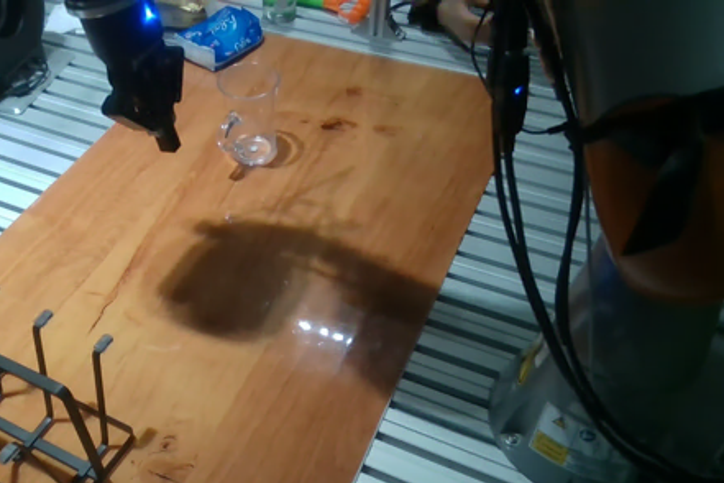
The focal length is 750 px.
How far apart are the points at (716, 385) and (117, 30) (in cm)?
63.1
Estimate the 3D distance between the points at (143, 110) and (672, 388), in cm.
57.6
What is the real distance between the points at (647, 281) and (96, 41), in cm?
53.2
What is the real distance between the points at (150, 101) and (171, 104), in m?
0.038
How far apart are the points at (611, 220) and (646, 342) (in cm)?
18.7
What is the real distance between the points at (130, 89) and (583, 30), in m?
0.435
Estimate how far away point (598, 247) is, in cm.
53.8
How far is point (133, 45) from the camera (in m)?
0.726
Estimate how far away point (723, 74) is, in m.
0.455
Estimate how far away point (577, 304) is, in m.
0.688
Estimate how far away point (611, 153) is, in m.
0.501
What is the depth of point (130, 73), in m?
0.752
